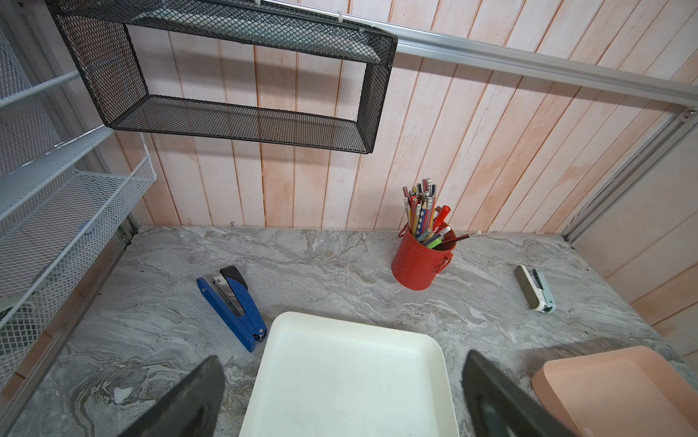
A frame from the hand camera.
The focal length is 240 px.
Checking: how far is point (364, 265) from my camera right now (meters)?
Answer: 0.524 meters
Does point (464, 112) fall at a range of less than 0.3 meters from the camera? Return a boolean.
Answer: False
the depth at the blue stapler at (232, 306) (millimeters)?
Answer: 400 millimeters
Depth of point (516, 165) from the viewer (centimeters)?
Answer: 57.7 centimeters
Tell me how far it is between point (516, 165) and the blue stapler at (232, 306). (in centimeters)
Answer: 66.8 centimeters
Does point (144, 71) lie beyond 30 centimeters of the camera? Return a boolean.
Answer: True
